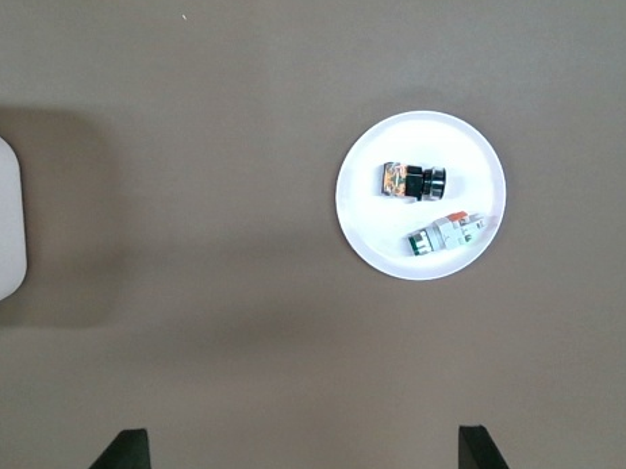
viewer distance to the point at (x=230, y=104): 58 centimetres
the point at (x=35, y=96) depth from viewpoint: 60 centimetres
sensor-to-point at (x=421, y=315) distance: 60 centimetres
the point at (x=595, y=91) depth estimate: 55 centimetres
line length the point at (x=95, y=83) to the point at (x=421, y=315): 45 centimetres
